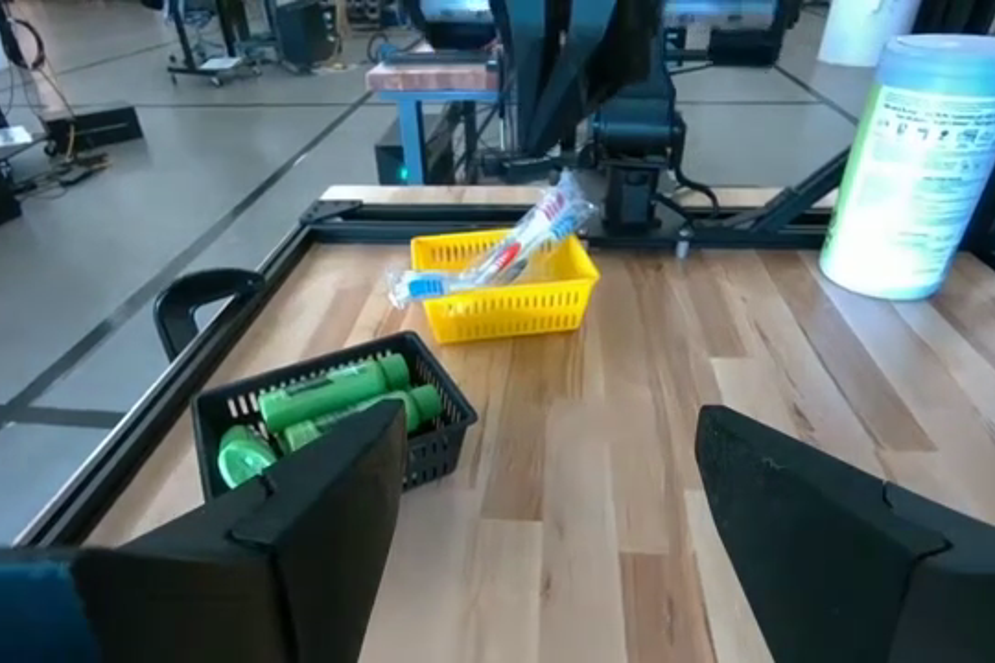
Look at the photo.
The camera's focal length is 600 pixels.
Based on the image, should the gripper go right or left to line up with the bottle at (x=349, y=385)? Left
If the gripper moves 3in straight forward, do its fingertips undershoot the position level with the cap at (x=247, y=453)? Yep
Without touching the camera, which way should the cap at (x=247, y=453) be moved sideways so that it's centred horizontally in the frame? Right
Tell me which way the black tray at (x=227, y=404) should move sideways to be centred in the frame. Right
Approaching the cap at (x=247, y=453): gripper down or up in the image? Down
